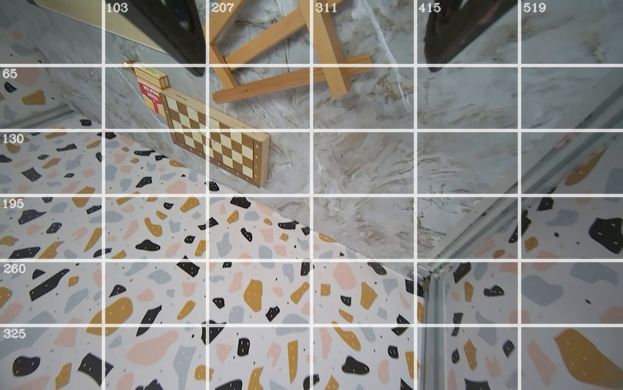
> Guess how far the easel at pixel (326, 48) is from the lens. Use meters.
0.254 m
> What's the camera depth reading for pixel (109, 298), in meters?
0.417 m
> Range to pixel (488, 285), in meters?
0.374 m
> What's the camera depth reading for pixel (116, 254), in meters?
0.470 m
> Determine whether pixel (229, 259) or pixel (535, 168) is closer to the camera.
pixel (535, 168)
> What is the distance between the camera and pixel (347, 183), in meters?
0.420 m
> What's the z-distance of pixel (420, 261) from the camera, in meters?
0.475 m
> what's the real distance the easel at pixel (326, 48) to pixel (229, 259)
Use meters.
0.447 m
